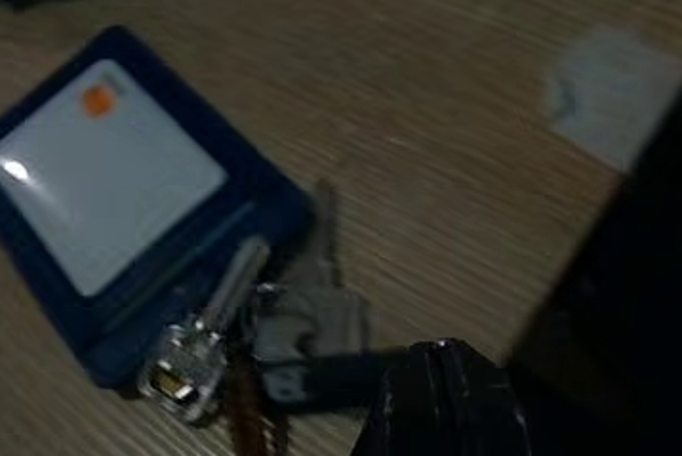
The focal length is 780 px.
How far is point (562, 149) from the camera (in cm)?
19.3
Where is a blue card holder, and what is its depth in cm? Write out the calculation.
Location: (122, 247)
Edges: (27, 281), (218, 114)
Size in pixels = √((218 - 27)² + (281 - 114)²) = 254 px
Actual size ≈ 6.7 cm
Distance from the camera = focal length · actual size / size in pixels = 780 · 6.7 / 254 = 20.6 cm
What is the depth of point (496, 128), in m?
0.198
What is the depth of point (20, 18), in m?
0.255
